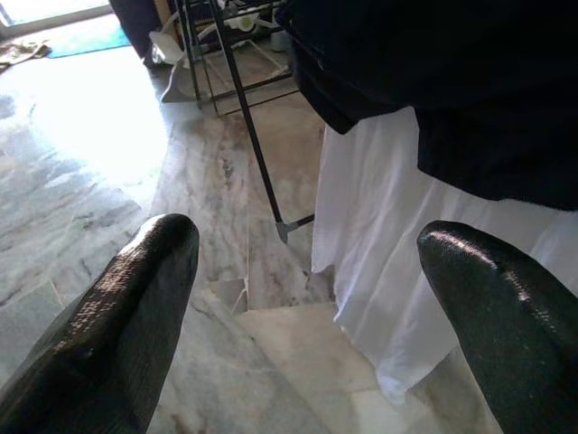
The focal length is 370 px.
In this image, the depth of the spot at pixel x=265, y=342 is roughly 32.6 in.
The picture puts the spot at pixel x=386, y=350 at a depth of 28.1 in.
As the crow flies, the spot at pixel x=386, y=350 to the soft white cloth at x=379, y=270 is 8.4 in.
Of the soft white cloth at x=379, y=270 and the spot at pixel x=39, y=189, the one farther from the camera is the spot at pixel x=39, y=189.
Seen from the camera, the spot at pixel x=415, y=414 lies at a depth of 27.9 in.
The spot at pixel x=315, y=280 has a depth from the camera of 36.3 in.
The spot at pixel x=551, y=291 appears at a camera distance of 2.5 in.
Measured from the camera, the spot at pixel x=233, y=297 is 35.7 in away.
